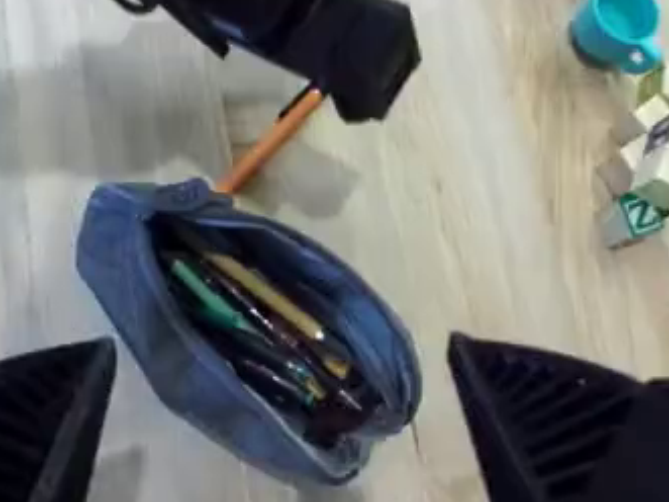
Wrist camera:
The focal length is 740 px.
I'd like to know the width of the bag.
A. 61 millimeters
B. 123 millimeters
B
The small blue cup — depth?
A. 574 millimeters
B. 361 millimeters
A
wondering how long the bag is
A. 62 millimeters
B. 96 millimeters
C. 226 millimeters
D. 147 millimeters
C
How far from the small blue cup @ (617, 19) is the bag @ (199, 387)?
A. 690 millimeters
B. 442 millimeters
B
